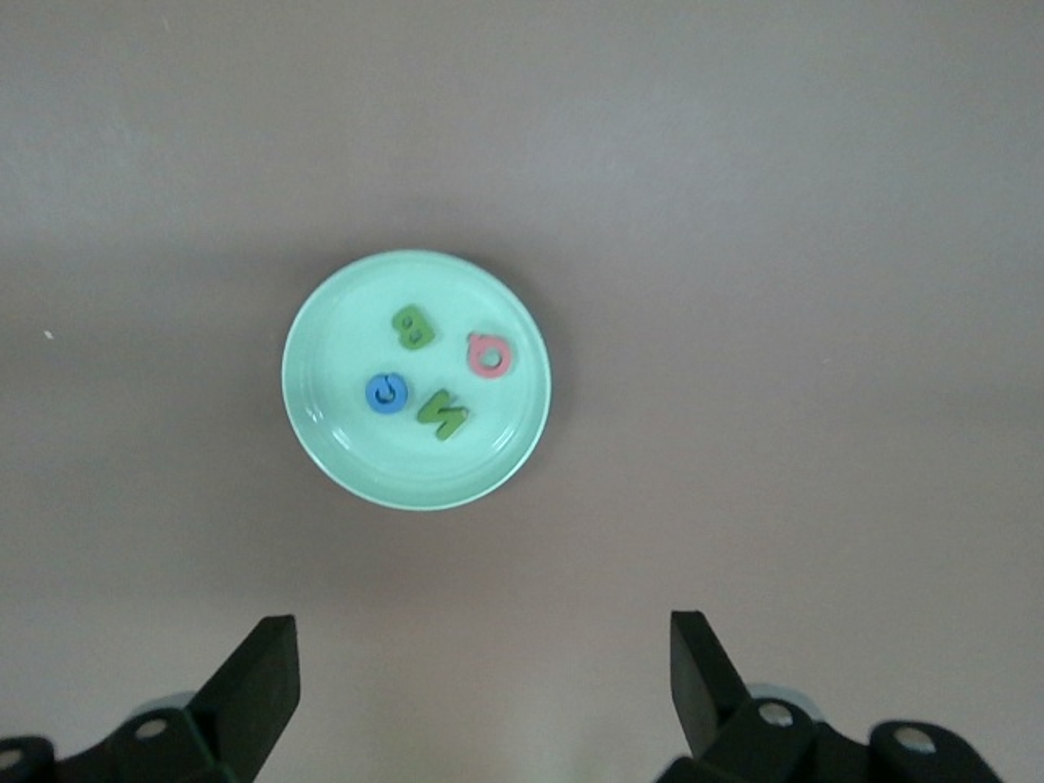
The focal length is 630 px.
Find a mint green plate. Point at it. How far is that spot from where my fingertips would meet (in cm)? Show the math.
Where the fingertips would meet: at (484, 623), depth ≈ 16.4 cm
Mint green plate: at (389, 457), depth ≈ 50.1 cm
Ahead = object depth − fingertip depth = 50.1 − 16.4 = 33.7 cm
Right of the fingertips ≈ -9.8 cm
Down from the fingertips ≈ -0.9 cm
Total distance = √(ahead² + right² + down²) = √(33.7² + (-9.8)² + (-0.9)²) = 35.1 cm
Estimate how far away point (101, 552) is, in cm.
53.4
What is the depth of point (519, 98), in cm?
43.4
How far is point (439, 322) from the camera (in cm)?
47.4
